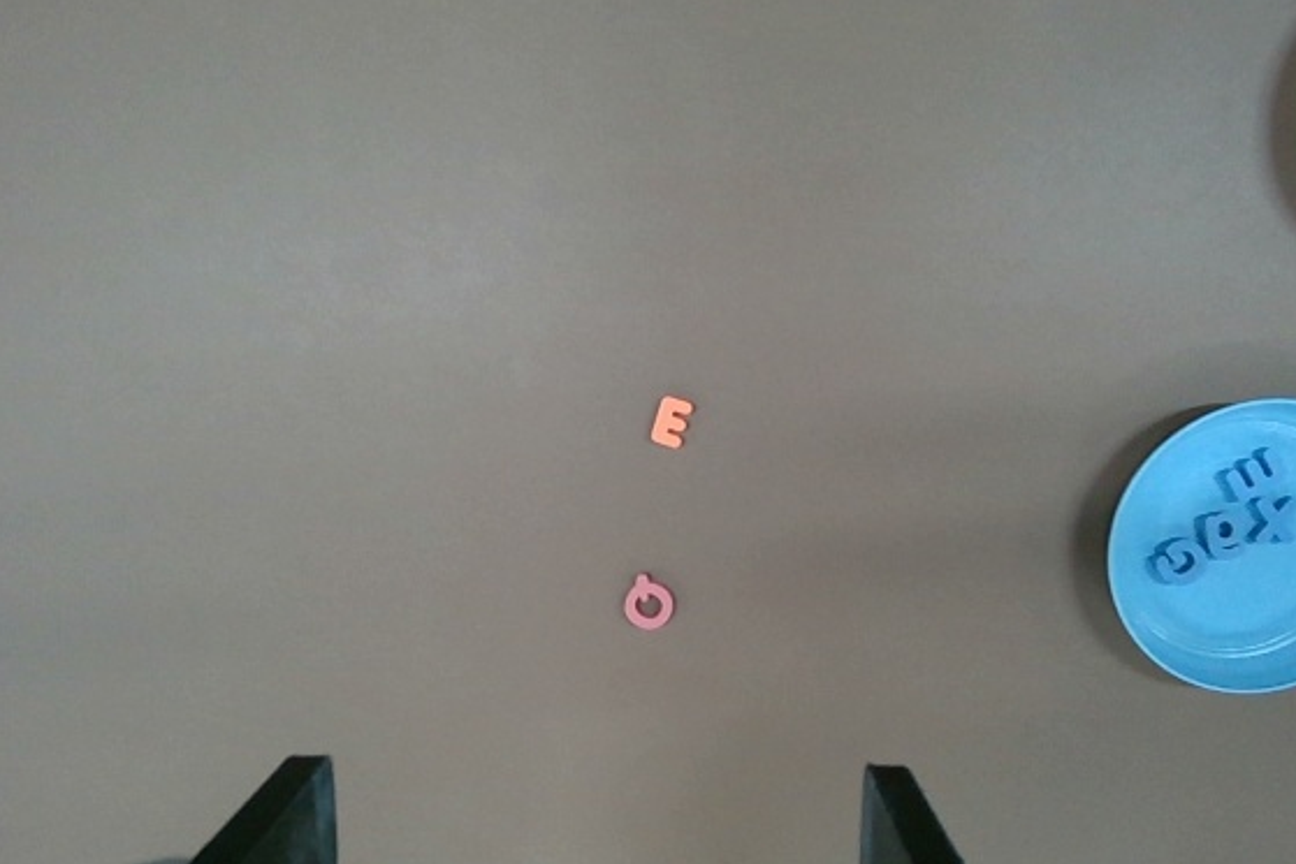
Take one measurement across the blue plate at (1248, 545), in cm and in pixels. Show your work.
Physical size ≈ 19.5 cm
Edge pixels: (1249, 404), (1249, 691)
Size in the image = 691 − 404 = 287 px
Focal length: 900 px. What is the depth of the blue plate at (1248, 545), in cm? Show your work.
Depth = focal length × physical size / size in the image = 900 × 19.5 / 287 = 61.1 cm
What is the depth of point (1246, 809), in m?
0.638
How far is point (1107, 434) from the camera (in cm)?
59.8
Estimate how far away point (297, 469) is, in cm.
61.3
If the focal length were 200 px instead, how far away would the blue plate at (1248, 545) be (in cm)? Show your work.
Depth = focal length × physical size / size in the image = 200 × 19.5 / 287 = 13.6 cm
